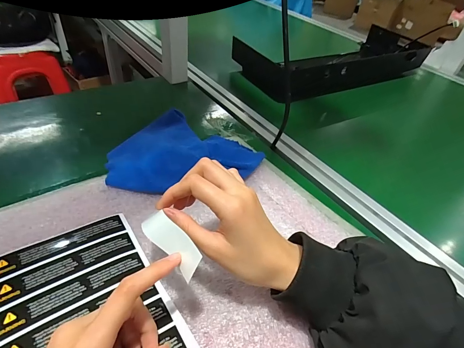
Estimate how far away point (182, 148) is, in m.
0.399
